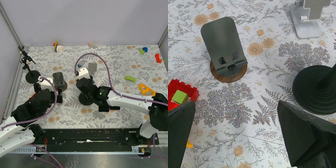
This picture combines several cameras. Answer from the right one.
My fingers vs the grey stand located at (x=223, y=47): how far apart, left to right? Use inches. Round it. Left: 1 inch
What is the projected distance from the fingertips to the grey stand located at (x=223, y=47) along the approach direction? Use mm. About 171 millimetres
